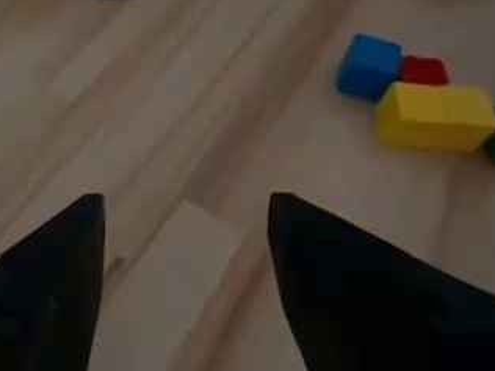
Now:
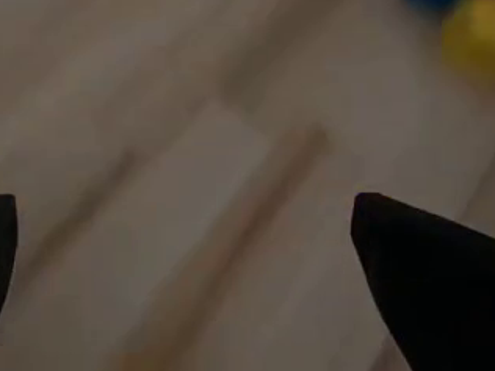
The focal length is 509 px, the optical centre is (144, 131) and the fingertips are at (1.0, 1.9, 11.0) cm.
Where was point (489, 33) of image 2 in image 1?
[414, 114]
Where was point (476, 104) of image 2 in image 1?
[416, 176]
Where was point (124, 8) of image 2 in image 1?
[99, 131]
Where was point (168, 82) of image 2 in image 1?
[143, 190]
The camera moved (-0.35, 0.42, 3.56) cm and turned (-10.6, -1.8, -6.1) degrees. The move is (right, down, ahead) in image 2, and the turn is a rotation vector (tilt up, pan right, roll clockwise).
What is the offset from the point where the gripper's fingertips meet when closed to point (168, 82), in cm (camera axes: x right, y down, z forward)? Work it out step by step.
Same point in image 1: (143, 190)
Lens distortion: small, but the parallax is too slight for a reliable depth
Depth by eye ≈ 26.6 cm
Right of the camera = (x − centre x) × depth / focal length = (168 − 144) × 26.6 / 509 = 1.3 cm
Down from the camera = (y − centre y) × depth / focal length = (82 − 131) × 26.6 / 509 = -2.6 cm
From the fingertips = (right, down, depth) − fingertips = (1.3, -2.6, 26.6) − (1.0, 1.9, 11.0) = (0.3, -4.5, 15.6) cm
Between the fingers? no
